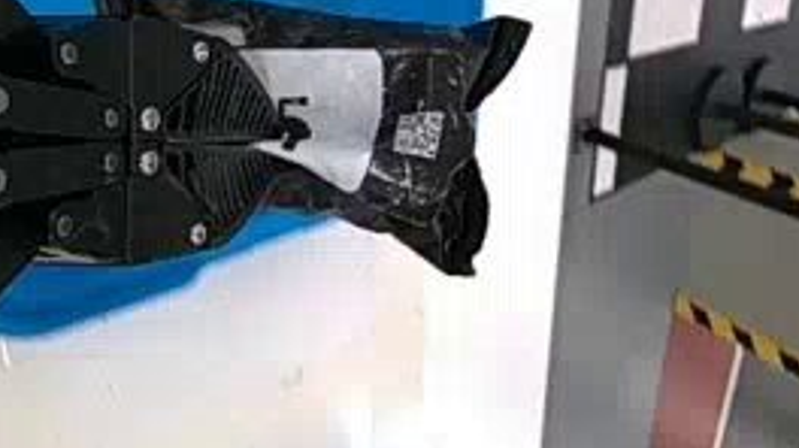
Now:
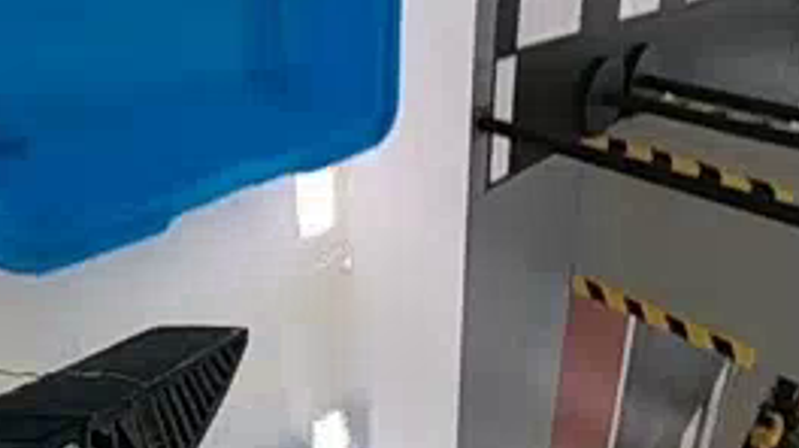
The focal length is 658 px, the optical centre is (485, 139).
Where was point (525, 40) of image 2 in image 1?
[637, 49]
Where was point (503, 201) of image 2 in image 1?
[606, 215]
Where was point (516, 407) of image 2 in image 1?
[608, 429]
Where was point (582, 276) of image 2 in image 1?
[687, 300]
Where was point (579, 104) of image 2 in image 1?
[693, 116]
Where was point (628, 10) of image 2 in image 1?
[752, 18]
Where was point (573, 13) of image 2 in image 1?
[691, 21]
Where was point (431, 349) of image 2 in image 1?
[510, 394]
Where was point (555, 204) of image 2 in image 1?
[661, 222]
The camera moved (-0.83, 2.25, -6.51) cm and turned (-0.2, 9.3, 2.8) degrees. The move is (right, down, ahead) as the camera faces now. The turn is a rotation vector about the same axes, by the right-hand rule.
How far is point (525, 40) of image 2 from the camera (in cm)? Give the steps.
Match in image 1: (637, 49)
Lens distortion: small
Corrected for the turn = (637, 49) rotated by (0.2, -9.3, -2.8) degrees = (523, 44)
Parallax in y = 44 - 40 = 4 px, too small to triangulate
Estimated depth ≈ 212.6 cm
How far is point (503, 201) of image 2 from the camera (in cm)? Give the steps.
Match in image 1: (606, 215)
Lens distortion: small
Corrected for the turn = (606, 215) rotated by (0.2, -9.3, -2.8) degrees = (501, 208)
Parallax in y = 208 - 201 = 7 px, too small to triangulate
Estimated depth ≈ 228.7 cm
